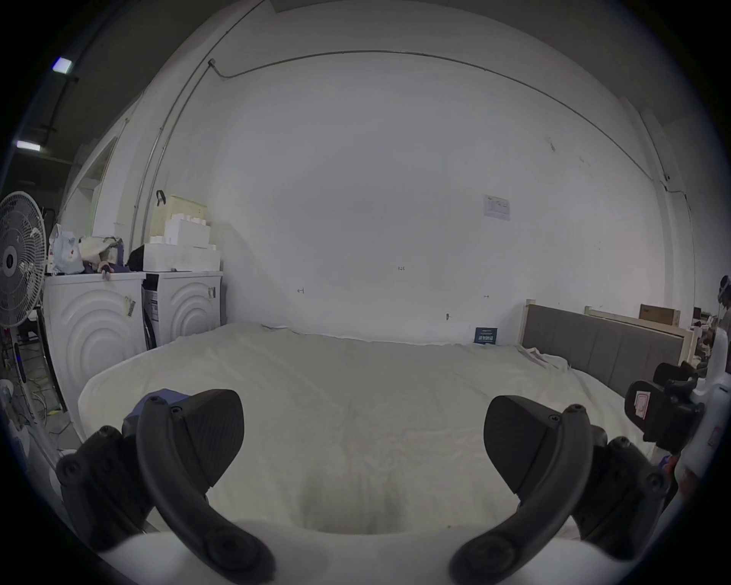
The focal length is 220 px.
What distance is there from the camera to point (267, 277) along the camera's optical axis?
1406 millimetres

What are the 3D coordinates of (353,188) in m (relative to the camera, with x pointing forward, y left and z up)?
(1.333, 0.080, 0.703)

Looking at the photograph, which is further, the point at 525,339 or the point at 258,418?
the point at 525,339

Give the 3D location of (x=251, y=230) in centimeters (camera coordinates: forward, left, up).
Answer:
(139.5, 83.9, 45.7)

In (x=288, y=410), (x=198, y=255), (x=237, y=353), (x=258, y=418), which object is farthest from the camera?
(x=198, y=255)

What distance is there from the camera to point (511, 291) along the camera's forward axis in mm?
1312

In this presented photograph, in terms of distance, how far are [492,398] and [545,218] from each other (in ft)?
4.97

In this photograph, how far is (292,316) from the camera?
1.41 metres

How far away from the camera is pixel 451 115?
1239 millimetres

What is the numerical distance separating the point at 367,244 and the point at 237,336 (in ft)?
3.10

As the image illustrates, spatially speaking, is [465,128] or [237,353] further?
[465,128]

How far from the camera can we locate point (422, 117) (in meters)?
1.26

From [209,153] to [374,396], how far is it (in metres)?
2.30

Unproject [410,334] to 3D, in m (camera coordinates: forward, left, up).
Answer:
(1.367, -0.293, -0.270)

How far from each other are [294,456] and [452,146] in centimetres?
186.7

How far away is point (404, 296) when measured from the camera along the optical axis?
135.8 centimetres

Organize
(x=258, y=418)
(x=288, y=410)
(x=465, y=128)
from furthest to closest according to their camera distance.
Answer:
(x=465, y=128)
(x=288, y=410)
(x=258, y=418)

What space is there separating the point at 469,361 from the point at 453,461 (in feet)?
2.26

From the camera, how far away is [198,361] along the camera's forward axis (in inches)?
25.89

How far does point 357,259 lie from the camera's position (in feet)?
4.47

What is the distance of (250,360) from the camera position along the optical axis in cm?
76.8

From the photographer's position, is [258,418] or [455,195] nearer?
[258,418]

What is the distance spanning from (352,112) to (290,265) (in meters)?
1.28
